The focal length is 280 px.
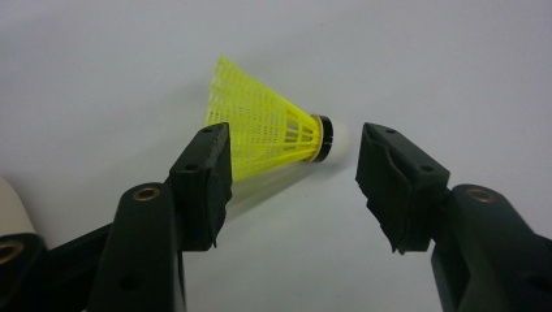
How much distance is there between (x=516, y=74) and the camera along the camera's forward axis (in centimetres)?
19.6

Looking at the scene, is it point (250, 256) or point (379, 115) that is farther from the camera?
point (379, 115)

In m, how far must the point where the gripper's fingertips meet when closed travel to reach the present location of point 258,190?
0.064

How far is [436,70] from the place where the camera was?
0.192 metres

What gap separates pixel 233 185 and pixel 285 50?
3.75 inches

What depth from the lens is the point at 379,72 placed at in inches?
7.41

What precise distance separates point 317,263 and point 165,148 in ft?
0.359

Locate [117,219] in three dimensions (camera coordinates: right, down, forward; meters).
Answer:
(-0.037, 0.015, 0.065)

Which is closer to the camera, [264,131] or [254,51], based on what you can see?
[264,131]

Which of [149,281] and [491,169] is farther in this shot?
[491,169]

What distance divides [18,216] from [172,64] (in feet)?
0.374

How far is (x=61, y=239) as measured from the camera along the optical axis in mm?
151

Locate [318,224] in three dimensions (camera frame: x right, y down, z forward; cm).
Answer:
(2.4, 3.9, 16.3)

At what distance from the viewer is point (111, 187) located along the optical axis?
159mm

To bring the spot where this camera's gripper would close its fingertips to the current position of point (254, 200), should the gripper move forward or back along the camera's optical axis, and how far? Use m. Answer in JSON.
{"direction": "forward", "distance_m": 0.056}

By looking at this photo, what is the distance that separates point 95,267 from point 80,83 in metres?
0.149

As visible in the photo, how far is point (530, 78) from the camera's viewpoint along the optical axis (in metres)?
0.196

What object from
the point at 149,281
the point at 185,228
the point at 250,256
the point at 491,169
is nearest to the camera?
the point at 149,281

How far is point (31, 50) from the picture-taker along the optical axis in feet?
0.572

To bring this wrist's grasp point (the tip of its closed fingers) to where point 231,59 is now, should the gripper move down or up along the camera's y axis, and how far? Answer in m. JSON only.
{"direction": "up", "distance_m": 0.058}

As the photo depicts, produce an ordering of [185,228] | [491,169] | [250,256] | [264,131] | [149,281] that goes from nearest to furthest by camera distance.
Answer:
1. [149,281]
2. [185,228]
3. [264,131]
4. [250,256]
5. [491,169]

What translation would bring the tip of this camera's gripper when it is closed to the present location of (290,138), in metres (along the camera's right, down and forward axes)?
(0.003, -0.004, 0.032)

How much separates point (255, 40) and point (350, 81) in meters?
0.068

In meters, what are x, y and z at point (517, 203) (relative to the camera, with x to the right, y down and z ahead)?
(0.150, 0.029, 0.175)

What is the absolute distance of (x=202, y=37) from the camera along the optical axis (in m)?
0.185

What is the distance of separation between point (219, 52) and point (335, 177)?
109mm

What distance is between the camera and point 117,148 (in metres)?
0.164
